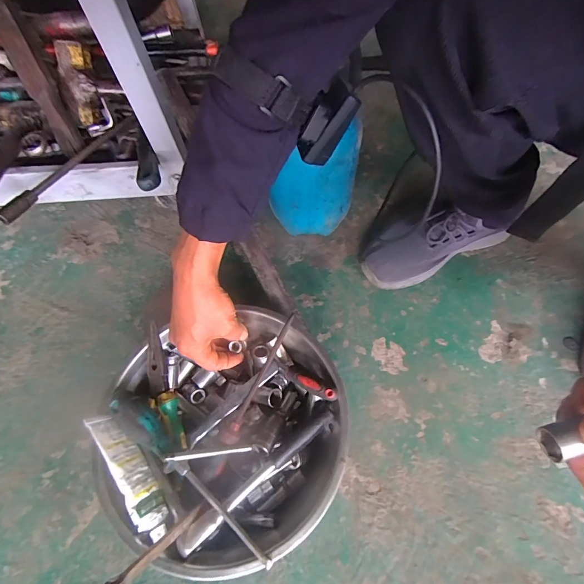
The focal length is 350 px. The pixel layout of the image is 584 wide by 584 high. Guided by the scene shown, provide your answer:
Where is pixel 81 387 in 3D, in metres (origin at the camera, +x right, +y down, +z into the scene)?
(-0.284, 0.130, 0.478)

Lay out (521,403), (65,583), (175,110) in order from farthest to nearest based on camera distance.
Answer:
(175,110), (521,403), (65,583)

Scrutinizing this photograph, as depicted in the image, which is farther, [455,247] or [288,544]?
[455,247]

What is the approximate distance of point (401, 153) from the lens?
0.686m

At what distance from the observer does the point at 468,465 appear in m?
0.417

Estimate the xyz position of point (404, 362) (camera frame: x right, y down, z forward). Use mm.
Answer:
(156, 99, 478)

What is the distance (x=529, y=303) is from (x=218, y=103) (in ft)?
1.645

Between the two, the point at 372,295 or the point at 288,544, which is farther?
the point at 372,295

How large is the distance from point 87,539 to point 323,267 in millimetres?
456

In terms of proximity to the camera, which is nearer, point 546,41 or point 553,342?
point 546,41

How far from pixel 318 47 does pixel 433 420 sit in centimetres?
42.1

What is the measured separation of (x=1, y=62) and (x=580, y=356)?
969mm

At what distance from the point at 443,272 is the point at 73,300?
575 millimetres

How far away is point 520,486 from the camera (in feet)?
1.324

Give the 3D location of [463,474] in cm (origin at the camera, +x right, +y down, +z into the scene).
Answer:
(20.6, 22.0, 41.3)

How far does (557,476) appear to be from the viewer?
1.336ft

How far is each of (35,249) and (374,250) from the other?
1.805 feet

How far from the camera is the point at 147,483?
14.01 inches

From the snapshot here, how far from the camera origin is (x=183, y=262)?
336 mm

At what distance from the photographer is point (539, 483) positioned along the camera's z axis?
0.405 metres

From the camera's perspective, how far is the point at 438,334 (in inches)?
19.59

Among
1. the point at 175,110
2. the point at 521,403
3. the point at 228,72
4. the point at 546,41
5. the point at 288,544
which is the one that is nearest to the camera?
the point at 546,41

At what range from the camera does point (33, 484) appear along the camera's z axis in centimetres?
42.5
